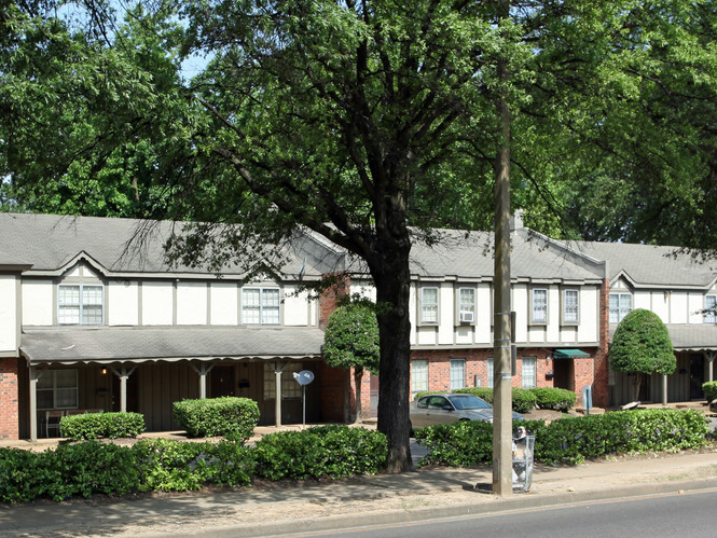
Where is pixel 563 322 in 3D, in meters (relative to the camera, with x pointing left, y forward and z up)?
(-9.24, 44.13, -2.49)

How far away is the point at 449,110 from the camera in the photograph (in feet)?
53.7

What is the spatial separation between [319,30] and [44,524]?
295 inches

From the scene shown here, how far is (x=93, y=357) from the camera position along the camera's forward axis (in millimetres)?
29750

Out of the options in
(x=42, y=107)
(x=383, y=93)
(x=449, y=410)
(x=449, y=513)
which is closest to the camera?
(x=42, y=107)

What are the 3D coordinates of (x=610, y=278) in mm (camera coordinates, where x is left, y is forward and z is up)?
(-11675, 45603, -509)

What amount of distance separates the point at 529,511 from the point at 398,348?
13.9 feet

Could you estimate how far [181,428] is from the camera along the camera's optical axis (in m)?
33.8

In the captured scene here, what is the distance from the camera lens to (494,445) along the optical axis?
15.4 metres

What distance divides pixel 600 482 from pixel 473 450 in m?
2.73

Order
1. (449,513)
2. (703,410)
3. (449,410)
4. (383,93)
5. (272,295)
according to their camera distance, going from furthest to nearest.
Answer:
(703,410), (272,295), (449,410), (383,93), (449,513)

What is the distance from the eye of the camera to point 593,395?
4513 centimetres

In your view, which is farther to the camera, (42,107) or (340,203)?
(340,203)

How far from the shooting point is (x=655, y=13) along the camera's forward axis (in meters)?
17.1

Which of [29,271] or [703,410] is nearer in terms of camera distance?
[29,271]

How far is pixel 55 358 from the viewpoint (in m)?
29.2

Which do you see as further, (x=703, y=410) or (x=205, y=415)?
(x=703, y=410)

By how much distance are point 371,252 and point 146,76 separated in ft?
22.5

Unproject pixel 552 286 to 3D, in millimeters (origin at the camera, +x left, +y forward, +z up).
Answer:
(-8680, 43862, -823)

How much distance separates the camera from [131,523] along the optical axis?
40.1 feet

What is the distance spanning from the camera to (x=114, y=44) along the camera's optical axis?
1282cm

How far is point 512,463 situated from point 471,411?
521 inches

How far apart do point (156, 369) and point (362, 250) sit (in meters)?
18.7
